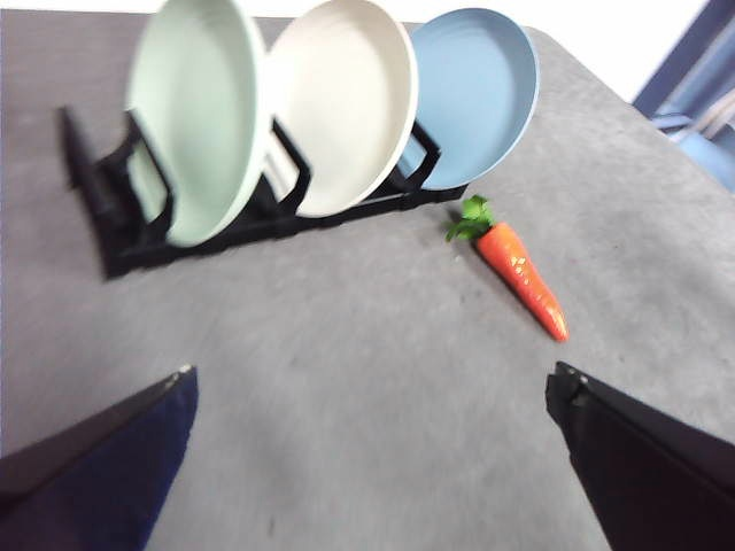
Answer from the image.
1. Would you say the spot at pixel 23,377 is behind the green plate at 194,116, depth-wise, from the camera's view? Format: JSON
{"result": false}
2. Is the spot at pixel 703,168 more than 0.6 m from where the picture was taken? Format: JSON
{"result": true}
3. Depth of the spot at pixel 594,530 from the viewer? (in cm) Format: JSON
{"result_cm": 41.1}
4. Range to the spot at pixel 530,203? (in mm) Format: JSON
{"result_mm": 668}
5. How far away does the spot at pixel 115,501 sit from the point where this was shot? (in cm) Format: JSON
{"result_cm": 9.6}
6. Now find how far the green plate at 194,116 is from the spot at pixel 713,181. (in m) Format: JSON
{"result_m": 0.831}
